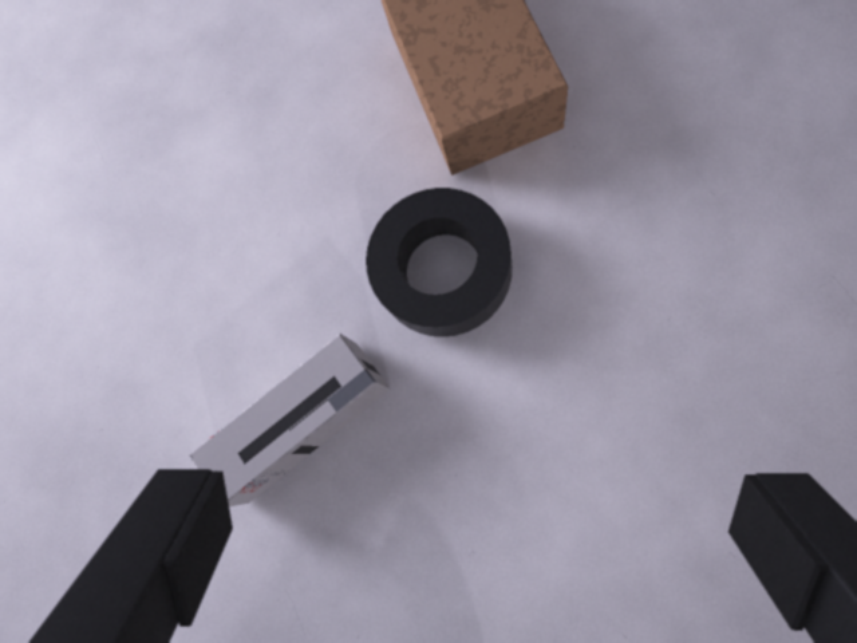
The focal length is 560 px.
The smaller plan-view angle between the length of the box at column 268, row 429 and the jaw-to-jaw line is 38°.
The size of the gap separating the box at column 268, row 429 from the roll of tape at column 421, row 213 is 19 millimeters.
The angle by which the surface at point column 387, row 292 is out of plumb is 90°.
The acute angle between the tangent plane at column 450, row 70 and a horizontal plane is 0°.
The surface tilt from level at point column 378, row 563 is 0°.
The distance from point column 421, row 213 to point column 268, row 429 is 103 millimeters.
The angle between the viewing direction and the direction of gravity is 16°.
